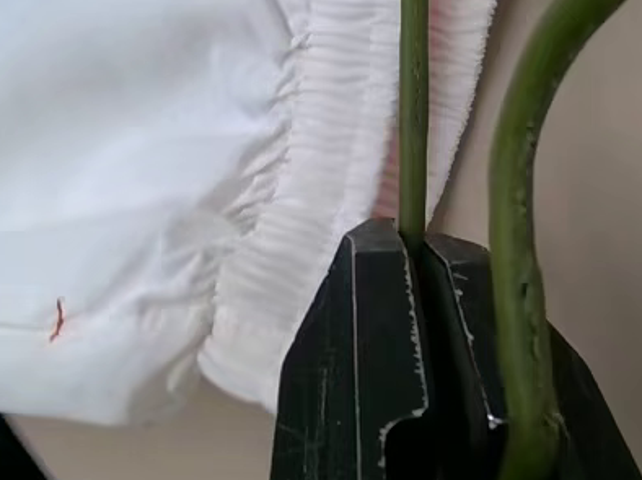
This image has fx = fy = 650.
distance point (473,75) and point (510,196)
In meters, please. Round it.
0.08m

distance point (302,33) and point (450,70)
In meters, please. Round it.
0.03m

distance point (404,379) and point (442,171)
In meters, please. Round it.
0.08m

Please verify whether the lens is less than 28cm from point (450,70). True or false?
True

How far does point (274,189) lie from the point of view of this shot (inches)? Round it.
6in

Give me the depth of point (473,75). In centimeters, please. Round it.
13cm

